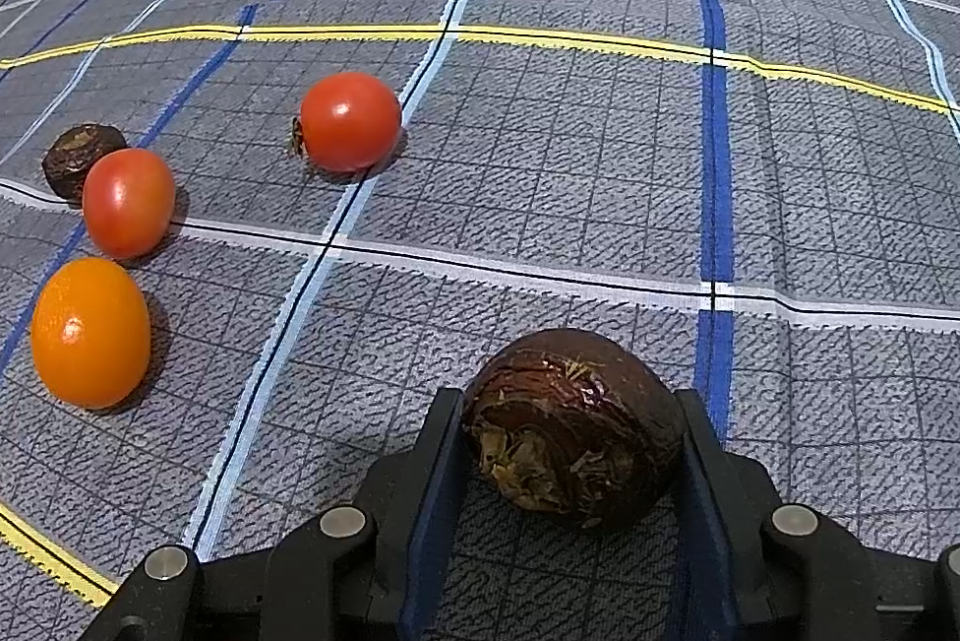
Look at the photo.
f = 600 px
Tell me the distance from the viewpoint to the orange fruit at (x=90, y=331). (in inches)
Roughly 4.3 inches.
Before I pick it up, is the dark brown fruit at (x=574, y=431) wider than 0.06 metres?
No.
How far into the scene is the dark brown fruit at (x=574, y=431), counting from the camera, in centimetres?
Roughly 9.1 centimetres.
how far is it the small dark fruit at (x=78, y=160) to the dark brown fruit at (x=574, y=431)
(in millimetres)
Roughly 192 millimetres.
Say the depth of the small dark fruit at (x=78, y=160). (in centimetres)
Roughly 15.8 centimetres.
